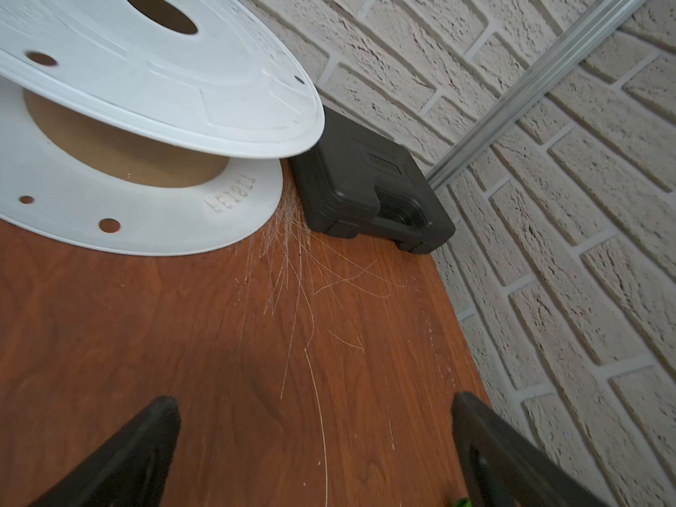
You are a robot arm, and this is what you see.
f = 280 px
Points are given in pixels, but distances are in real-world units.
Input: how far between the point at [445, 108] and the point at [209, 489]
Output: 57.7 cm
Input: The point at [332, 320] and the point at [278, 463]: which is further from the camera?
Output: the point at [332, 320]
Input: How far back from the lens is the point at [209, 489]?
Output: 15.3 cm
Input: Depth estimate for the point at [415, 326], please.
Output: 34.4 cm
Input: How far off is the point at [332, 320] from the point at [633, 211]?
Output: 38.4 cm
